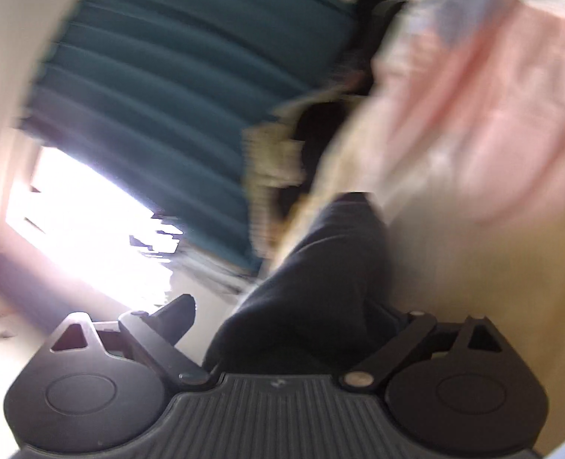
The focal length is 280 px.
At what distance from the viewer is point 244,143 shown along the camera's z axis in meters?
1.428

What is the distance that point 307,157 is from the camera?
980 mm

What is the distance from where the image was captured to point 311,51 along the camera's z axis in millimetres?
1348

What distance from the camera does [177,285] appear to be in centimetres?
164.4

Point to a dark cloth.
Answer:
(321, 271)

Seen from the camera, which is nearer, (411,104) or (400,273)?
(400,273)

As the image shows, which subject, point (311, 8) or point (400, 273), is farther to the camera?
point (311, 8)

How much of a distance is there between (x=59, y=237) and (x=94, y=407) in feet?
7.209

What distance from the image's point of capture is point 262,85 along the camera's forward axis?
135.2 cm

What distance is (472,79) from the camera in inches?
7.49

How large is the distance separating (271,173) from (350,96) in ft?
1.522

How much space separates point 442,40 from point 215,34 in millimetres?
1458

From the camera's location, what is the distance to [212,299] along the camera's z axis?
1.663 metres

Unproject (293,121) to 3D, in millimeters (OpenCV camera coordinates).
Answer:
(46, -442, 1081)

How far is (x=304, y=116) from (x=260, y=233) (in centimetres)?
53.1

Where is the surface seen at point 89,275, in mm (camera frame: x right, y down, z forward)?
(-1385, 326, 1631)

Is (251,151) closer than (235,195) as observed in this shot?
Yes

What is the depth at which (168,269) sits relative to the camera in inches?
65.71
